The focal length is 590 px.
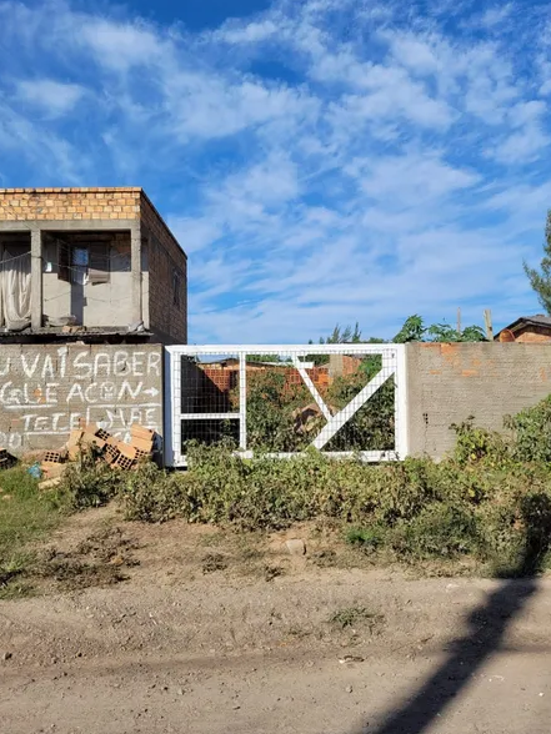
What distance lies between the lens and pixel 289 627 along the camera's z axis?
3.78 meters

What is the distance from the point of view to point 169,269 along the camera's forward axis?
16.8m

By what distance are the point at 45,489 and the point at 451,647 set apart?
537 cm

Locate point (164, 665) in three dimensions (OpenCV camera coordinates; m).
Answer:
(-0.63, 1.69, 3.35)

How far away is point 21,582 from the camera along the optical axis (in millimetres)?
4504

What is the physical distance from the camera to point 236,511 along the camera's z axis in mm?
6026

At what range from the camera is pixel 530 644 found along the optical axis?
3.56 m

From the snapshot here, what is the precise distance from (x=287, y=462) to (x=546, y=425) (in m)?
3.67

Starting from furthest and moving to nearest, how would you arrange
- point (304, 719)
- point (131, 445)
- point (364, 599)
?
point (131, 445) → point (364, 599) → point (304, 719)

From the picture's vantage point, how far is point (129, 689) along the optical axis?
308 centimetres

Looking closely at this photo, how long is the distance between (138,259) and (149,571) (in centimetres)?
1023

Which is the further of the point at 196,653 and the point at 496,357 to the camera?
the point at 496,357

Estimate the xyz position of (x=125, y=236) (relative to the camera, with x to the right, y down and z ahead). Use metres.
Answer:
(-3.78, -3.29, 14.94)

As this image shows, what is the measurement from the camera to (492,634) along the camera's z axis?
3678 millimetres

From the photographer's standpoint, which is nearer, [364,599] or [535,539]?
[364,599]

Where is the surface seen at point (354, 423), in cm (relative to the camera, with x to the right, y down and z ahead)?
(112, 81, 842)

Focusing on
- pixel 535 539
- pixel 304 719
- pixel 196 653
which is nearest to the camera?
pixel 304 719

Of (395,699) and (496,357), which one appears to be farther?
(496,357)

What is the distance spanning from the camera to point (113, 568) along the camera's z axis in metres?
4.86

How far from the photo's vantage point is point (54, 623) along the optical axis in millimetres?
3823

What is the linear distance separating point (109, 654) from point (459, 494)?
3.82 metres

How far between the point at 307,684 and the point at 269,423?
17.2 ft

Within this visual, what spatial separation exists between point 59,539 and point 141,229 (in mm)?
9848
